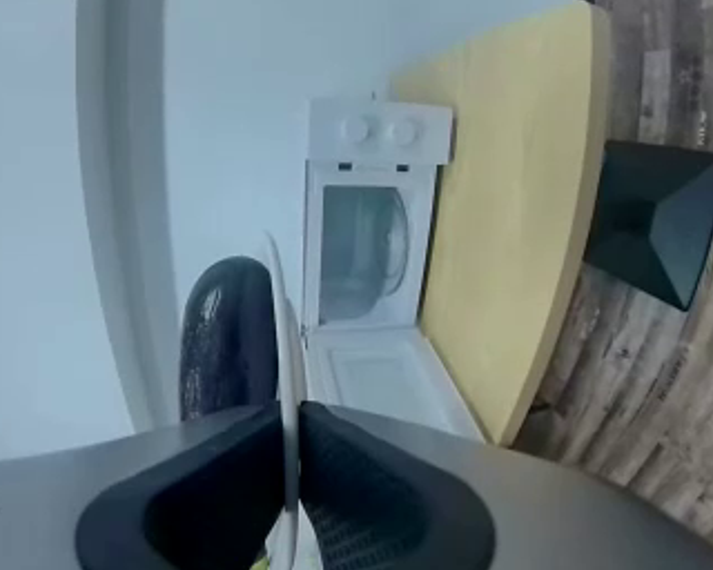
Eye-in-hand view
Operator: What depth would a depth sensor at the camera report for point x=246, y=27 in mm? Number only.
Robot: 634
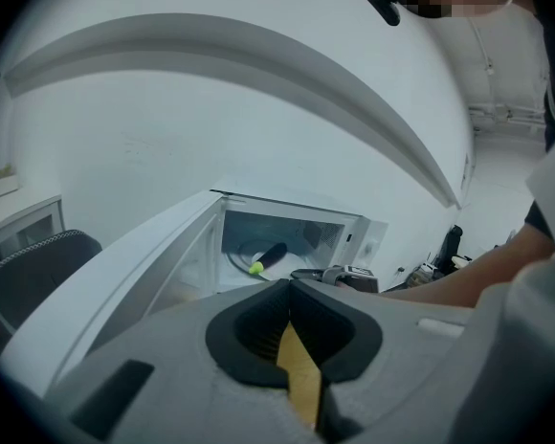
Operator: What depth would a depth sensor at the camera report for point x=355, y=122 in mm? Number only.
Robot: 557
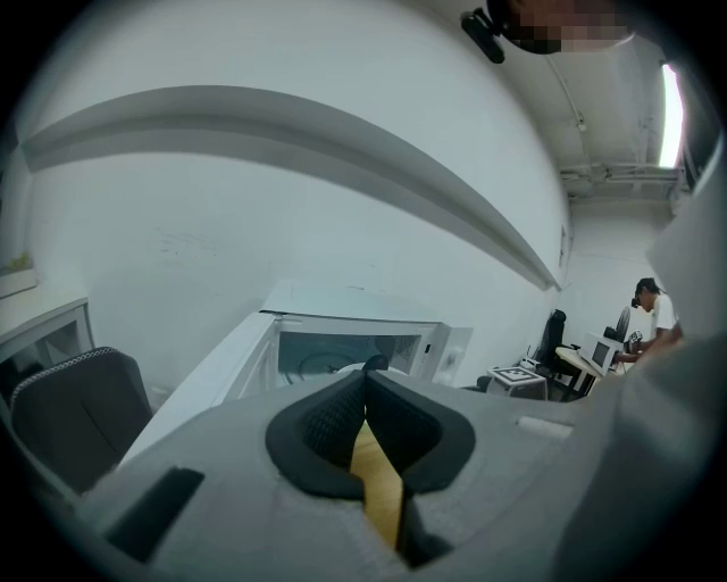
Operator: What depth would a depth sensor at the camera report for point x=434, y=352 in mm? Number only.
Robot: 362
